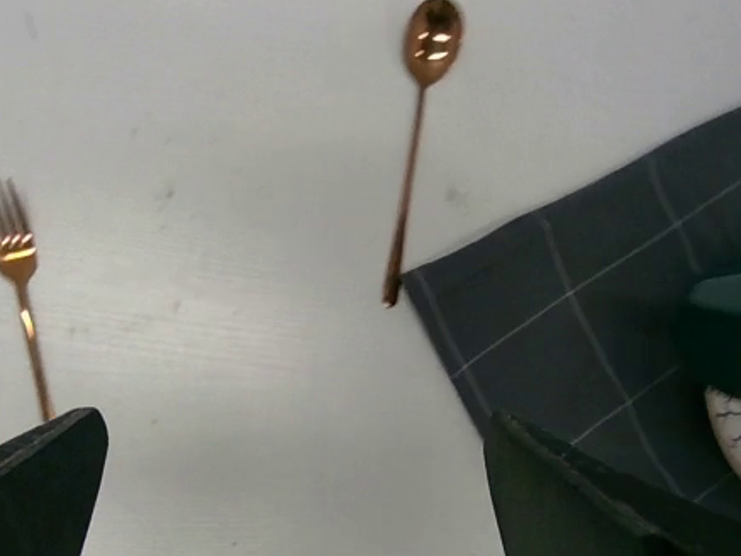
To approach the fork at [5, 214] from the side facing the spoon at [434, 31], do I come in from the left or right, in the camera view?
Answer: right
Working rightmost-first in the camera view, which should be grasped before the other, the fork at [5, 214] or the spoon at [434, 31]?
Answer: the spoon
